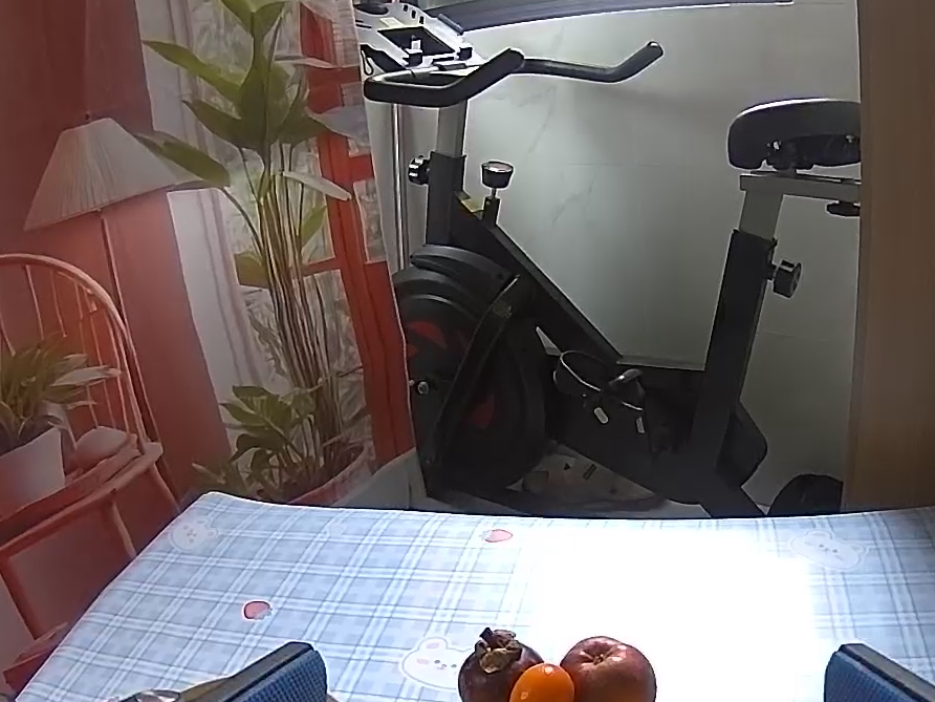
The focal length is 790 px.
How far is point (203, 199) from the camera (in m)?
1.027
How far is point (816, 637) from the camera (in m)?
0.538
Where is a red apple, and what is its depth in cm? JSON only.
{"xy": [614, 681], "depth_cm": 45.6}
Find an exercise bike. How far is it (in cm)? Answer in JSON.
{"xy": [509, 368], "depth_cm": 141.6}
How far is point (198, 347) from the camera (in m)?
1.081
